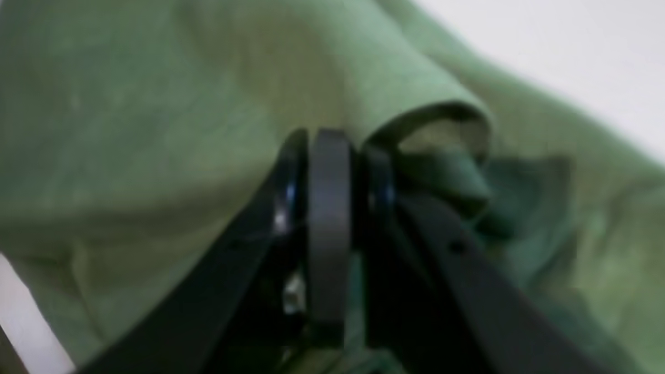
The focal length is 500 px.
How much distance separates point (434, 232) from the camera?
0.084m

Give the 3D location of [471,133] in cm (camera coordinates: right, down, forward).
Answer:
(3.5, -1.3, 12.5)

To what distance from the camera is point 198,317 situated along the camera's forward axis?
2.65 inches

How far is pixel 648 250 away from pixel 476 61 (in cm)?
6.6

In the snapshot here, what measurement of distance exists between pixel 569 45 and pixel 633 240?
0.175ft

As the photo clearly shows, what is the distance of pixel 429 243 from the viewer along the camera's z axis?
82 mm

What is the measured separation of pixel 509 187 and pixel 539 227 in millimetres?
12

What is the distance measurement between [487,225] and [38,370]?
24.8 cm

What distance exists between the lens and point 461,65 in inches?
5.55

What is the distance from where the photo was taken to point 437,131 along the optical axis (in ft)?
0.411

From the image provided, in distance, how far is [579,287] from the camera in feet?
0.384

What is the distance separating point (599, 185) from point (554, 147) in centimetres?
1.4

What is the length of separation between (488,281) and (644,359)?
6.7cm

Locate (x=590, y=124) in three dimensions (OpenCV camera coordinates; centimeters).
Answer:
(6.6, -1.6, 12.6)

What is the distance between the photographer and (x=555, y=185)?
12.1 cm

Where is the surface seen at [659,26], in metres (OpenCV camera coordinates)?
(0.080, -0.039, 0.121)

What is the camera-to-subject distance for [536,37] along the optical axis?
0.135 m

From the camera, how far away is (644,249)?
111 mm
